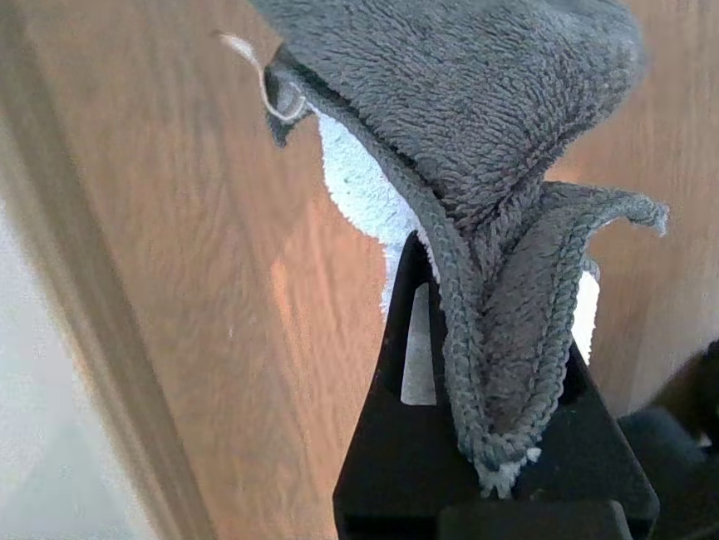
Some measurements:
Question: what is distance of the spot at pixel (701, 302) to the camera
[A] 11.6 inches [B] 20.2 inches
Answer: [B]

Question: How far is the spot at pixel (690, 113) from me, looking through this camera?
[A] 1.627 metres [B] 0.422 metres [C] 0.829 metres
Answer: [B]

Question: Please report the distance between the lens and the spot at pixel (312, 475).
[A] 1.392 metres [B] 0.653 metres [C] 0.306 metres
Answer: [B]

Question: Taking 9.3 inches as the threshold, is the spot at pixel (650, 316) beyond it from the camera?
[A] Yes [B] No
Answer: [A]

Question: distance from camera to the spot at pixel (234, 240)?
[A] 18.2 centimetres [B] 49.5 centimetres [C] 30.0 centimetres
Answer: [B]

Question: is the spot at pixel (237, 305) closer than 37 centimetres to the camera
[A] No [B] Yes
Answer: [A]

